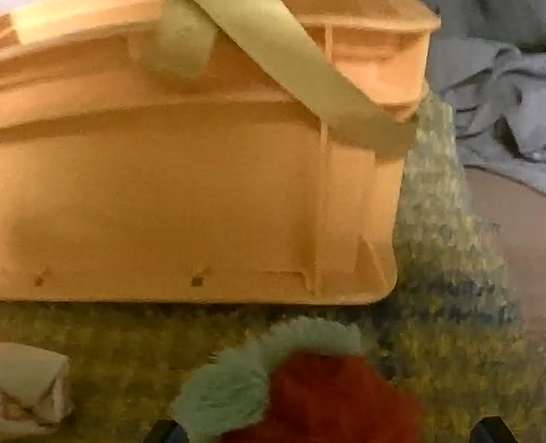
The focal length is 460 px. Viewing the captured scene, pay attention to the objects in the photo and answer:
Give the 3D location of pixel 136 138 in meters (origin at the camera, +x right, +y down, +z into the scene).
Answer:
(-0.056, -0.035, 0.182)

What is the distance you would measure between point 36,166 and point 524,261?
28.3 centimetres

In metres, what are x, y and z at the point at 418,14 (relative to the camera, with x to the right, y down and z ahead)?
(0.051, -0.079, 0.153)

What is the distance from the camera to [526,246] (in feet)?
0.895

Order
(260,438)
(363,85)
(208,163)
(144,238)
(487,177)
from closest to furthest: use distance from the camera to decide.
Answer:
(260,438) → (363,85) → (208,163) → (144,238) → (487,177)

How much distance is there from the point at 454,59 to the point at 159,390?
33.0 cm

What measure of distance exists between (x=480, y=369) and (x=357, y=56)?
0.150 m

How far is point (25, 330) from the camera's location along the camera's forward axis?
22.3 centimetres

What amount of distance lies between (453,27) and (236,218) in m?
0.273

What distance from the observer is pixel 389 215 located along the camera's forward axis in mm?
222

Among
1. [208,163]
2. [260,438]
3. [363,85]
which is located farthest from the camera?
[208,163]

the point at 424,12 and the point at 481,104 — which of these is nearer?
the point at 424,12

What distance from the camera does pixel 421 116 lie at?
0.343 metres

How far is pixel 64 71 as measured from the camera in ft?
0.522

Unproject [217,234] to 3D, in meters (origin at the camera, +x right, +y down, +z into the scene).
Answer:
(-0.026, 0.006, 0.215)

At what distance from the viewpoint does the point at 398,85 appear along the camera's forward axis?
154 millimetres

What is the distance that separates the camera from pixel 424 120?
34.3 centimetres

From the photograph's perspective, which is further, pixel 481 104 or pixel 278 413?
pixel 481 104

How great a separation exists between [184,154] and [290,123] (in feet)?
0.150

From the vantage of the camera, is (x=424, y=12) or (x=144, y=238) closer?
(x=424, y=12)

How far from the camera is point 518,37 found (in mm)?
332

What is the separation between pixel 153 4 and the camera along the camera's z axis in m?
0.298

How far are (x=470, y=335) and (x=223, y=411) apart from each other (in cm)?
14.2
